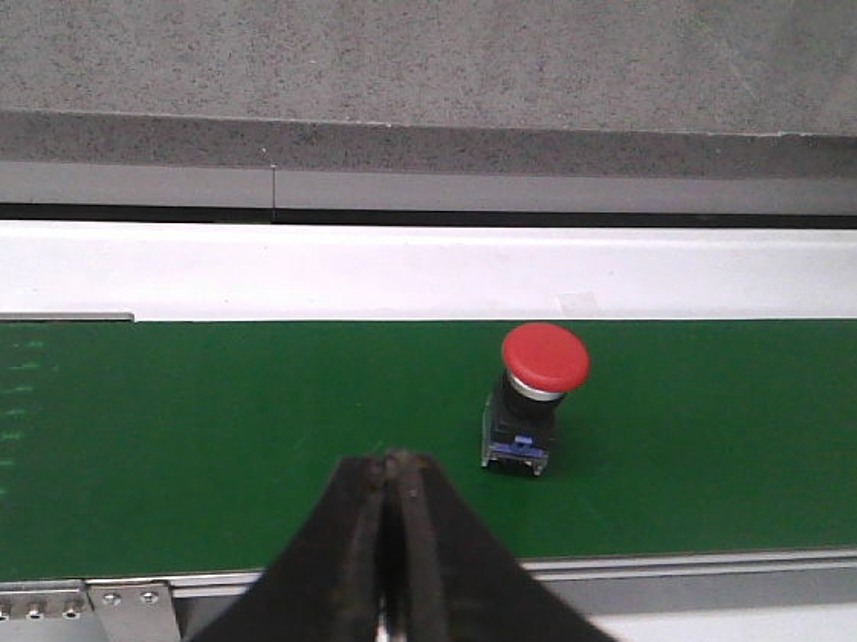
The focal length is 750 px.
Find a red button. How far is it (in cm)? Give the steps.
Pixel: (547, 355)
Edge pixels: (503, 357), (588, 357)
Apparent span = 588 - 503 = 85 px
Real span: about 3.8 cm
Depth = focal length * real span / apparent span = 750 * 3.8 / 85 = 33.5 cm
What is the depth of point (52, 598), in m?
0.316
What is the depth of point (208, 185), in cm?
55.7
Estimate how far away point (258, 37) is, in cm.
58.1
